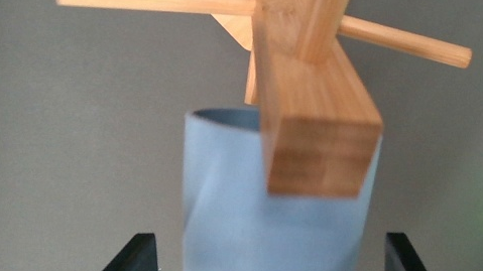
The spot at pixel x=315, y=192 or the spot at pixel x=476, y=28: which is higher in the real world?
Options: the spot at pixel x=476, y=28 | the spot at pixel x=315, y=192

the spot at pixel x=315, y=192

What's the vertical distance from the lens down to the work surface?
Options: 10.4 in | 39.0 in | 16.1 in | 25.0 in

16.1 in

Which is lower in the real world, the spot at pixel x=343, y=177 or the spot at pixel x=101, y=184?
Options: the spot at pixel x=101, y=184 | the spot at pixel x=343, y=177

the spot at pixel x=101, y=184

